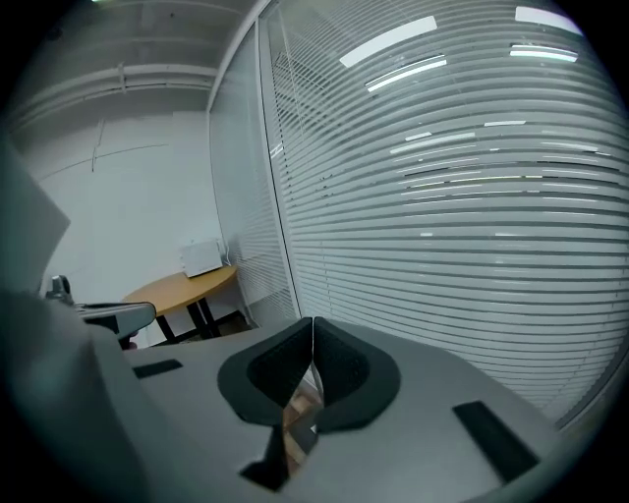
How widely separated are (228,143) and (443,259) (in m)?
1.19

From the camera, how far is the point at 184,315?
122.5 cm

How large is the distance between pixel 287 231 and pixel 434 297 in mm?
445

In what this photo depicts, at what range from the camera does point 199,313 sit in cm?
80.1

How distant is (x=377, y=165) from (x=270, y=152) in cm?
39.1

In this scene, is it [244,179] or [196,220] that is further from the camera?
[196,220]

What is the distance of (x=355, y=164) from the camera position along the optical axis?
0.28 metres

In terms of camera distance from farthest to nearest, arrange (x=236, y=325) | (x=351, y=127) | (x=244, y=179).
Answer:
(x=236, y=325)
(x=244, y=179)
(x=351, y=127)

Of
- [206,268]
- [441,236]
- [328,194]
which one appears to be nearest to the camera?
[441,236]

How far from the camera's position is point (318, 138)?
0.32 metres

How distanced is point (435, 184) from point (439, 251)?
0.363 ft

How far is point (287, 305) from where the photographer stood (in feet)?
2.17

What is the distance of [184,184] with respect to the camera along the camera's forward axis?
1068mm

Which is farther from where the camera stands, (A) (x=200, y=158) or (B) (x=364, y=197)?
(A) (x=200, y=158)

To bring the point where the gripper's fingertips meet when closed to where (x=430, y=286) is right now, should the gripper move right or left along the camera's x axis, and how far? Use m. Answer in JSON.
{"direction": "right", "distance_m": 0.216}

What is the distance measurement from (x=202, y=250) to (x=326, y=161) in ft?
3.72

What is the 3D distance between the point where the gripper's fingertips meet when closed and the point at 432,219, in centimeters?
24.6

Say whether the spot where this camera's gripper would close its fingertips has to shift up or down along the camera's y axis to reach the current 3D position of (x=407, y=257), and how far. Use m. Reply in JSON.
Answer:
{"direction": "up", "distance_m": 0.036}

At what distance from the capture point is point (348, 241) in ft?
1.11

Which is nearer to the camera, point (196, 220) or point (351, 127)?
point (351, 127)

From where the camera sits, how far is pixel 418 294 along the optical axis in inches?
9.77

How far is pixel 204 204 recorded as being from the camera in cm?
119.6

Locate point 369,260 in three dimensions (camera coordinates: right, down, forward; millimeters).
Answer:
(114, 26, 312)

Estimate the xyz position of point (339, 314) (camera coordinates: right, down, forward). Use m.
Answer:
(0.068, 0.194, 0.413)

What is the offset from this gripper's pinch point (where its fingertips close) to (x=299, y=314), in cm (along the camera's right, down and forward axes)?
(-6.2, 21.1, 45.6)

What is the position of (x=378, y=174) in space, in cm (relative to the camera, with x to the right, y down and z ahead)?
(11.8, -14.2, 25.3)

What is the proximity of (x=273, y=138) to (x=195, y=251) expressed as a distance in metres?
0.99
